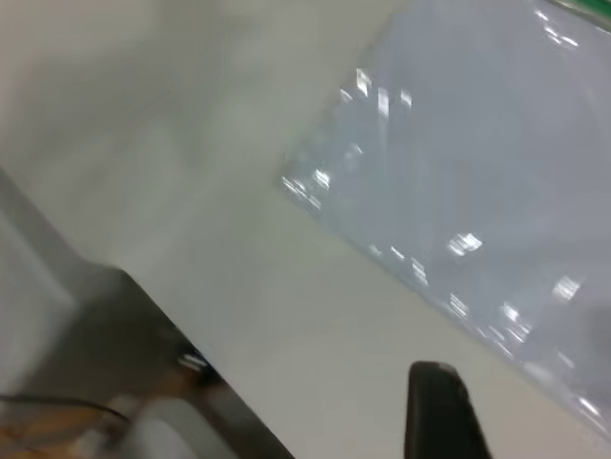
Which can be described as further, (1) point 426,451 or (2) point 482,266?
(2) point 482,266

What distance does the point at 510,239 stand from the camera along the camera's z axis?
0.48m

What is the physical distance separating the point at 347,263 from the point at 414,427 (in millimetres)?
430

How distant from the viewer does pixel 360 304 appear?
523mm

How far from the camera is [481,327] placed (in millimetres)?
484

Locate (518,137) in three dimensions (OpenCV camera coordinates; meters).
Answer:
(0.145, -0.063, 0.483)

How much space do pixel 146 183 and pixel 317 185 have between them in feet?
0.55

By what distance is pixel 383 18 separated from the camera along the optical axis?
535 millimetres

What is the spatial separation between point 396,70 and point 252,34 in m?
0.14

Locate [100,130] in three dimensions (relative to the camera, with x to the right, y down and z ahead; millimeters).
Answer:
(-192, -93, 645)

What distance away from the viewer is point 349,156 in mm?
538

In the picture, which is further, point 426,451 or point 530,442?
point 530,442

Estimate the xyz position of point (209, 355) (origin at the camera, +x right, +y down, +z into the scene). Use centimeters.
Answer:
(-8.0, 10.4, 57.3)

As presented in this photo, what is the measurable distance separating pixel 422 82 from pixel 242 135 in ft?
0.51

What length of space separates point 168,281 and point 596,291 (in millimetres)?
336

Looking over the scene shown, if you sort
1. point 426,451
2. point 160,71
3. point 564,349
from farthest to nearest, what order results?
point 160,71 → point 564,349 → point 426,451

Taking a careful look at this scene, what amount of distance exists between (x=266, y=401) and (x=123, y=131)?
0.28 metres

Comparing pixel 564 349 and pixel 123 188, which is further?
pixel 123 188

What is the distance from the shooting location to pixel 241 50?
1.928 feet

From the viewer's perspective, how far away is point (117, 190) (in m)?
0.63

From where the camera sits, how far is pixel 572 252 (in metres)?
0.46

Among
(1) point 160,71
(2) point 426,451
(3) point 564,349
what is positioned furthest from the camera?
(1) point 160,71

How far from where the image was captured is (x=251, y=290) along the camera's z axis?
563 millimetres
